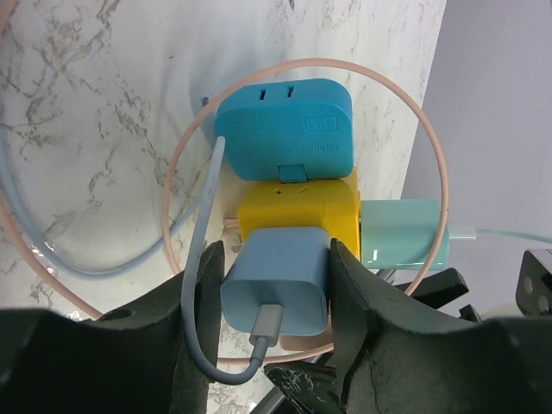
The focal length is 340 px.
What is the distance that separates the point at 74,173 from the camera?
129 mm

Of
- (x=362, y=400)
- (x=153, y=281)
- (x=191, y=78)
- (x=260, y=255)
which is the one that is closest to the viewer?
(x=362, y=400)

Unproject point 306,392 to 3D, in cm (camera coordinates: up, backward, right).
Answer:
(-10.0, -18.3, 1.4)

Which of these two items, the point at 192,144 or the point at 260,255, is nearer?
the point at 260,255

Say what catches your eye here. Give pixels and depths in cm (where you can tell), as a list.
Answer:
- yellow socket cube (297, 216): 15.2 cm
- pink cord (302, 60)
- blue plug (276, 285): 11.7 cm

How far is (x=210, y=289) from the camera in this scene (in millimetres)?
104

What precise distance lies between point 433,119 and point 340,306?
44.4 cm

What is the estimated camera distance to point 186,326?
8.0 centimetres

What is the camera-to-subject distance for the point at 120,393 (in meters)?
0.055

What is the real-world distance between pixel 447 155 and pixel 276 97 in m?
0.424

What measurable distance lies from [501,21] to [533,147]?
0.157 meters

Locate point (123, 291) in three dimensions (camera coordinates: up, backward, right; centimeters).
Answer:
(-4.1, -16.6, -7.8)

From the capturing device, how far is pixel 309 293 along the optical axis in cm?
11.7

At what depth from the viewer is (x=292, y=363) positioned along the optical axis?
184 millimetres

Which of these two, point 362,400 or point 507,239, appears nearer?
point 362,400

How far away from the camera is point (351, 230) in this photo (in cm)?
15.3

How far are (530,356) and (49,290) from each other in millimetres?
159

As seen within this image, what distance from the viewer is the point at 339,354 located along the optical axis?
0.115 meters
